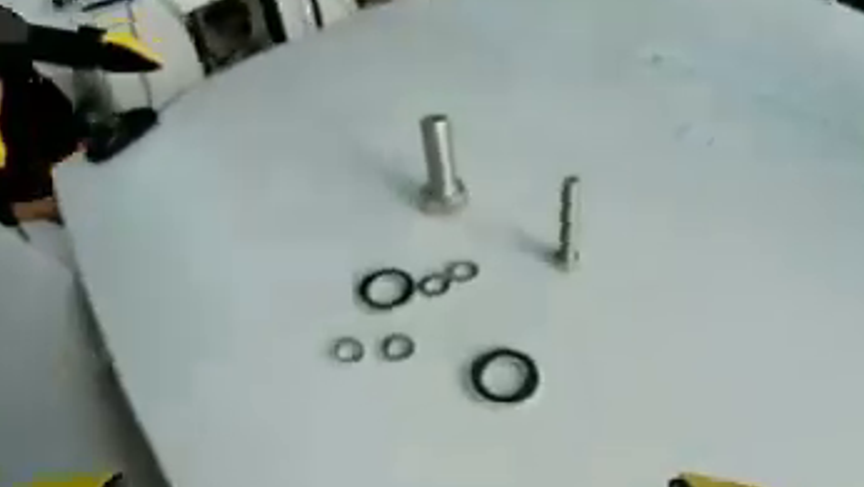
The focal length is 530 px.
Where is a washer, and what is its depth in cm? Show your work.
Pixel: (520, 360)
Edge pixels: (470, 375), (538, 375)
Size in the image = 538 - 470 = 68 px
Physical size ≈ 3.4 cm
Distance from the camera = focal length · physical size / size in the image = 530 · 3.4 / 68 = 26.5 cm
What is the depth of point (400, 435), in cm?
23.8
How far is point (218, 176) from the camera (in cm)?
45.8
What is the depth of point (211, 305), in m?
0.33
